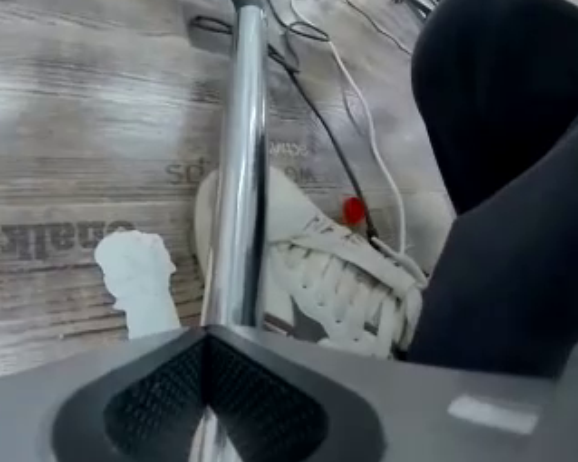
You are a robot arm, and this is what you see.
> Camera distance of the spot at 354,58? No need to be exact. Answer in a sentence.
The camera sees the spot at 354,58 at a depth of 23in.
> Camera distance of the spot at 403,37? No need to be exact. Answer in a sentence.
The camera sees the spot at 403,37 at a depth of 46in.
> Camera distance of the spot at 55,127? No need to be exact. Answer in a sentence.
The camera sees the spot at 55,127 at a depth of 6in.
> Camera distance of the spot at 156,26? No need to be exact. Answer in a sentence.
The camera sees the spot at 156,26 at a depth of 10in.
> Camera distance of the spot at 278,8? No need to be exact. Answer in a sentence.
The camera sees the spot at 278,8 at a depth of 18in.
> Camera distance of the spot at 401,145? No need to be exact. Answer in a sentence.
The camera sees the spot at 401,145 at a depth of 22in.
